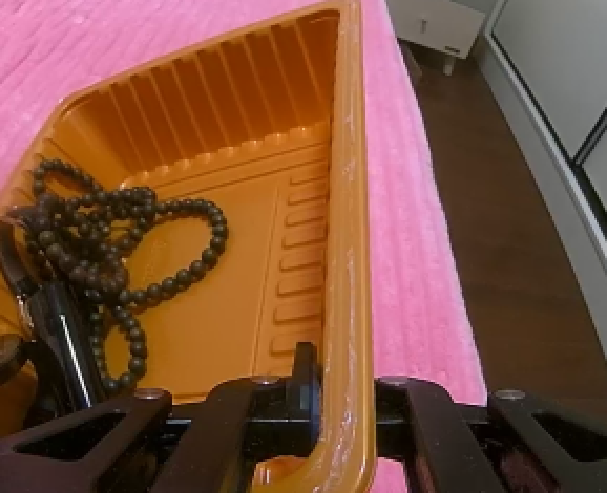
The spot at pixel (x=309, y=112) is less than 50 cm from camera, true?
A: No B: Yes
B
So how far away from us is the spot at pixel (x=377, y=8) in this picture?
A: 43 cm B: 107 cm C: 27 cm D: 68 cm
D
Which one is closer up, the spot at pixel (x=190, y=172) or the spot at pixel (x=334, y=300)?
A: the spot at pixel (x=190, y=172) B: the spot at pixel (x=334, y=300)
B
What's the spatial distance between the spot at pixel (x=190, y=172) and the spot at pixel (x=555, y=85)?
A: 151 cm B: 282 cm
A
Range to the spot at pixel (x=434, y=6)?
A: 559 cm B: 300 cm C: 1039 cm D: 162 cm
D
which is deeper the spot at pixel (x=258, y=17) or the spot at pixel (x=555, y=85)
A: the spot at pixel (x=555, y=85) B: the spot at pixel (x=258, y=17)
A
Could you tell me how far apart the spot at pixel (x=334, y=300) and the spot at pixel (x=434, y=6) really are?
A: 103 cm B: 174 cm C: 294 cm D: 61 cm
B
